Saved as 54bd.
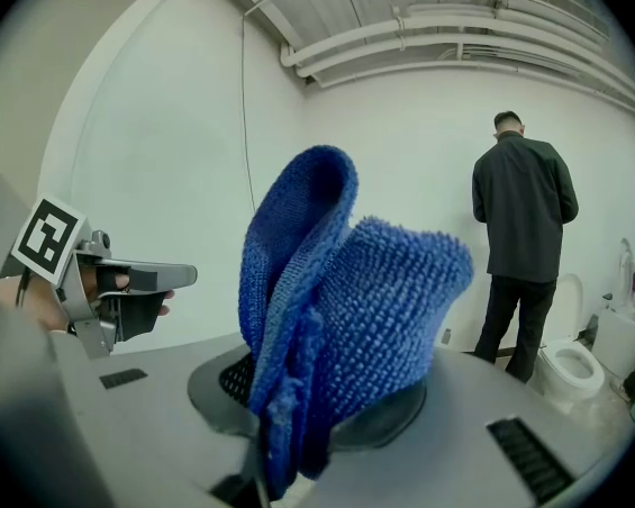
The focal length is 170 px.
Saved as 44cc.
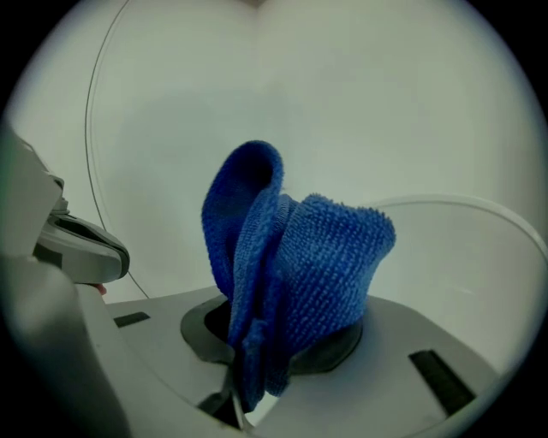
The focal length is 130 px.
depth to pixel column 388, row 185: 27 cm
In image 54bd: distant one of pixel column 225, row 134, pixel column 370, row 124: pixel column 370, row 124
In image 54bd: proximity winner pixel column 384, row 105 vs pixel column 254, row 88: pixel column 254, row 88
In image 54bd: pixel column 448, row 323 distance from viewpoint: 111 cm
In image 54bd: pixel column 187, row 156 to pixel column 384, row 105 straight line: 149 cm
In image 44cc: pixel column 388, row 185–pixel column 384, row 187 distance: 1 cm
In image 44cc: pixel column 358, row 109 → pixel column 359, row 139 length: 9 cm
